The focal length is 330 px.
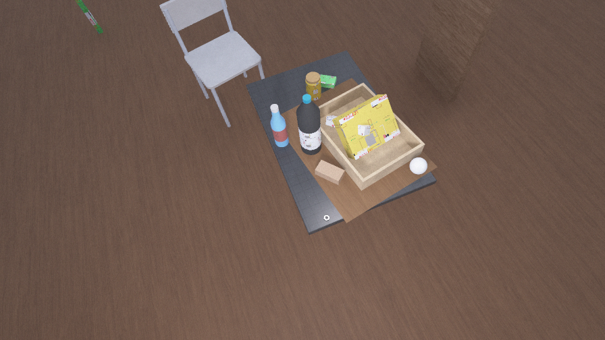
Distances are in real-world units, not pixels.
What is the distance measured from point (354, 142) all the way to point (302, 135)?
209mm

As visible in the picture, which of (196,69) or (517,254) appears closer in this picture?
(517,254)

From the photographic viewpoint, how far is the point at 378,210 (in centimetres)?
218.4

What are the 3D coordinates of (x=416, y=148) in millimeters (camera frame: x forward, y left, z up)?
(1286, -444, 86)

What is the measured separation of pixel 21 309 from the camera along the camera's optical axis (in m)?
2.05

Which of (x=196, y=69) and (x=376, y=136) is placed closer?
(x=376, y=136)

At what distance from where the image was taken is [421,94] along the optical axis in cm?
263.6

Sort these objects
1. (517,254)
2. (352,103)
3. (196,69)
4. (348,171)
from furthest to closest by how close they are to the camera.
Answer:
(196,69), (517,254), (352,103), (348,171)

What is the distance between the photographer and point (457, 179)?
2.25 m

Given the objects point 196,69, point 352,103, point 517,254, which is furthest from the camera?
point 196,69

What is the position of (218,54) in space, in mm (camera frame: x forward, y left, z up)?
(2368, 604, 832)

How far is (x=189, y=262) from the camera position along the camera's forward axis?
2.11 meters

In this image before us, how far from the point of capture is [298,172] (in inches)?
53.52

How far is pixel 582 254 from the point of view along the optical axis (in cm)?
195.5

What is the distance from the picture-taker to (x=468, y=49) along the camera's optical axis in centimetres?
215.3

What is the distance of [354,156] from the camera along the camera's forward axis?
4.290 feet

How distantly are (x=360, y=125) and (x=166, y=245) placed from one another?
1.59 meters

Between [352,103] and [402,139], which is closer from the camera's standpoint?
[402,139]

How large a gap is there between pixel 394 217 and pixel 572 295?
1041mm

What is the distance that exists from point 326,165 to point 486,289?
1331 mm

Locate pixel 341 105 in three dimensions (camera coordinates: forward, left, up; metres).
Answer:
(1.494, -0.176, 0.292)

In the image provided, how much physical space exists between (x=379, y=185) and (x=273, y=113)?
19.81 inches

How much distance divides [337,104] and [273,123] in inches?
13.32
